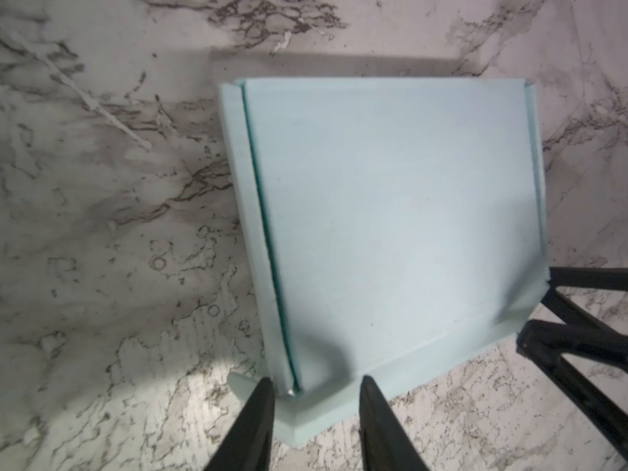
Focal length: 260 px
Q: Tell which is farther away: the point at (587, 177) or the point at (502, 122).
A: the point at (587, 177)
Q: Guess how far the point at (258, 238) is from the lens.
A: 8.9 cm
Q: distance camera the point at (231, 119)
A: 8.6 cm
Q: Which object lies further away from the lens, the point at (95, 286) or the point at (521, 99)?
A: the point at (521, 99)
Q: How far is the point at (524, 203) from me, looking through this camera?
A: 13.6 cm
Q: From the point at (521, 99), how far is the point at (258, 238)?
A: 15.0 cm
